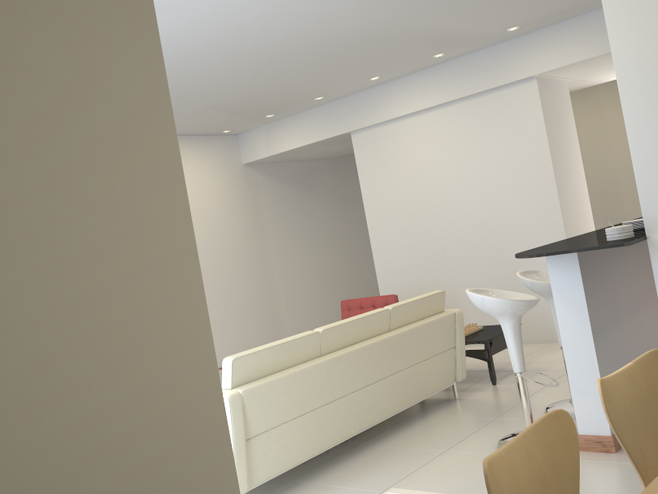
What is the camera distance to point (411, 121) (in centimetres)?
840

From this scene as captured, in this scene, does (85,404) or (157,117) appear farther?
(157,117)

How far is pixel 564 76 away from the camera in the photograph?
25.2 feet

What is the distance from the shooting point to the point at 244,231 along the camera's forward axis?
1005 centimetres

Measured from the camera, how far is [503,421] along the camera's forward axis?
16.9ft

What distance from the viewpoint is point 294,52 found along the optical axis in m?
6.41

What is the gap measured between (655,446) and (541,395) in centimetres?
329

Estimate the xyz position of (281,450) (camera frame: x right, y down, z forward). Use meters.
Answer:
(-0.29, 1.22, 4.35)

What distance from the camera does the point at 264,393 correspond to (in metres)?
4.21

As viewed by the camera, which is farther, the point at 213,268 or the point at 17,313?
the point at 213,268

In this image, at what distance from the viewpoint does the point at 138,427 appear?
5.97 ft

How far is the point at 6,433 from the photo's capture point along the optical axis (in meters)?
1.57

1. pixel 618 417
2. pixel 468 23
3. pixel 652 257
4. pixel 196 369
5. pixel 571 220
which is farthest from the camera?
pixel 571 220

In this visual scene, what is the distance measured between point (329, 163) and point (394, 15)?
5.85 meters

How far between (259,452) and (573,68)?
17.1ft

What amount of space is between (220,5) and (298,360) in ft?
8.03

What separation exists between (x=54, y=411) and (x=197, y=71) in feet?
17.1

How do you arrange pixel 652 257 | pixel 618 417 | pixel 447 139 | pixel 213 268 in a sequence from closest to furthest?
pixel 618 417 → pixel 652 257 → pixel 447 139 → pixel 213 268

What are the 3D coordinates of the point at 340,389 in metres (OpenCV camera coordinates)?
(0.07, 0.93, 4.76)

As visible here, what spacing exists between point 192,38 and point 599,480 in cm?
411

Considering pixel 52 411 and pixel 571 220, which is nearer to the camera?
pixel 52 411

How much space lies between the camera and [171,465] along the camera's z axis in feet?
6.16

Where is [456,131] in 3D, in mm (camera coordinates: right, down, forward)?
(1430, -1295, 8045)
